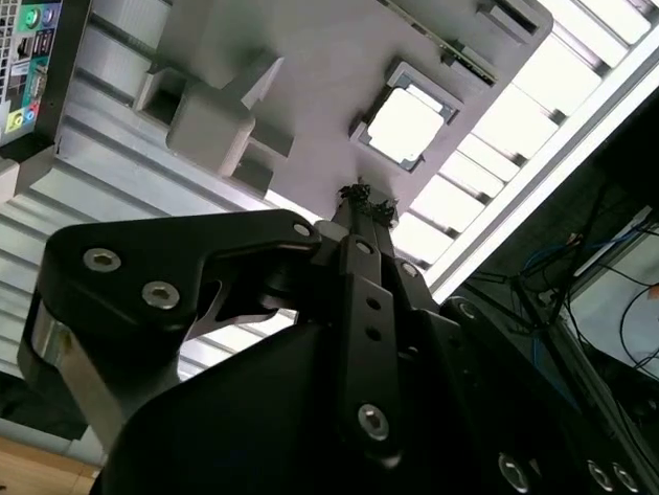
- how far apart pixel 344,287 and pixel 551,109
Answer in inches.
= 11.3
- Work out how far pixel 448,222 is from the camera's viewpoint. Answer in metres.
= 0.357
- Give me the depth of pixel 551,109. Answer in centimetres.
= 30.4
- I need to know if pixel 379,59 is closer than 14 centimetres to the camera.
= No
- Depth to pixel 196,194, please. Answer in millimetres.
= 348
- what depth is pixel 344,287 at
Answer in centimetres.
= 9.5
